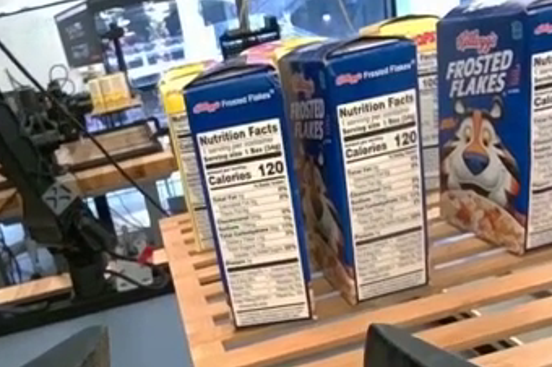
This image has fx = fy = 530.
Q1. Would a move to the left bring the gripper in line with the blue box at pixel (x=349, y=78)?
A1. No.

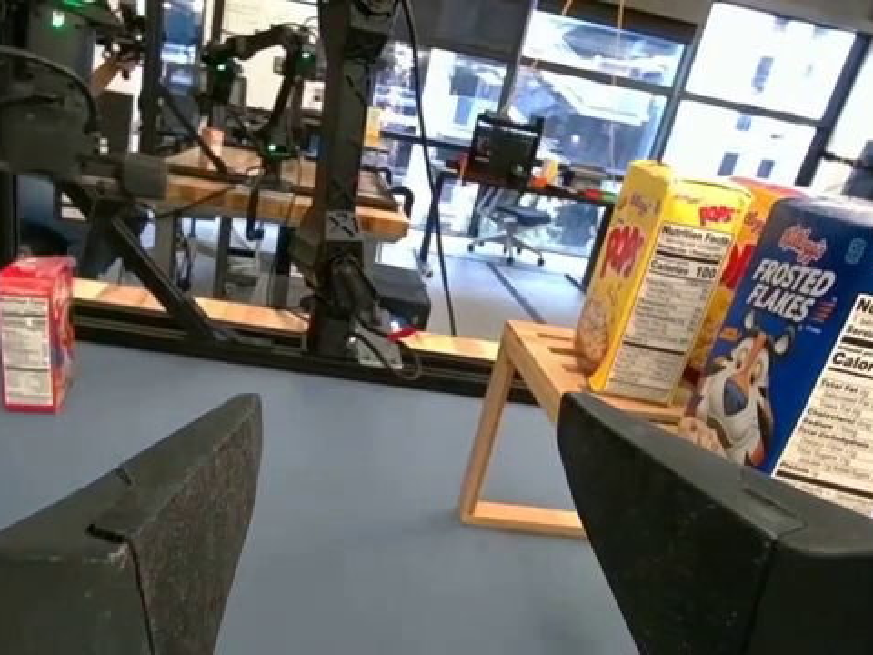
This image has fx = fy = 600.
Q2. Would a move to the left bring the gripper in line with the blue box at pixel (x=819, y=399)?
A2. No.

